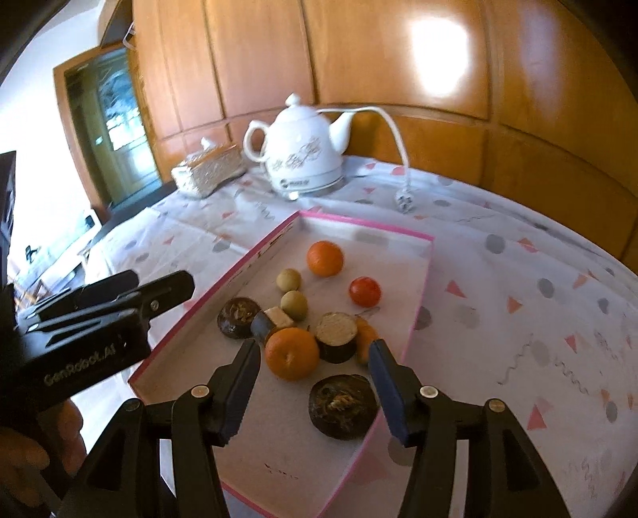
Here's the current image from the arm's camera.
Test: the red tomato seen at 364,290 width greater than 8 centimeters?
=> no
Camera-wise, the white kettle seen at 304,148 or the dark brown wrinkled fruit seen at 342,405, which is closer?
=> the dark brown wrinkled fruit
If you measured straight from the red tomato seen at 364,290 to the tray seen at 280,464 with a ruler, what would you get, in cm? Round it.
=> 16 centimeters
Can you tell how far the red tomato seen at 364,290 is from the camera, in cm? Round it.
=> 22 centimeters
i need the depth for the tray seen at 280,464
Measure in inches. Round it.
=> 5 inches
